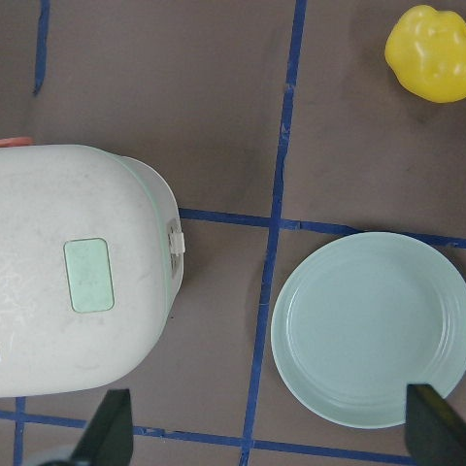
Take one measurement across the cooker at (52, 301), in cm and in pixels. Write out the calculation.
Physical size ≈ 15.9 cm
Opposite edges: (52, 145), (52, 393)
Size in the image = 393 − 145 = 248 px
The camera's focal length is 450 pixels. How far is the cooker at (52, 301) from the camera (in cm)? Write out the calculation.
Distance = focal length × physical size / size in the image = 450 × 15.9 / 248 = 28.9 cm
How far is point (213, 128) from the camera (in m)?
0.443
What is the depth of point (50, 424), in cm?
48.5
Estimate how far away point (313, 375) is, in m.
0.463
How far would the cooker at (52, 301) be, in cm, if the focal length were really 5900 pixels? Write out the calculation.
Distance = focal length × physical size / size in the image = 5900 × 15.9 / 248 = 378.3 cm
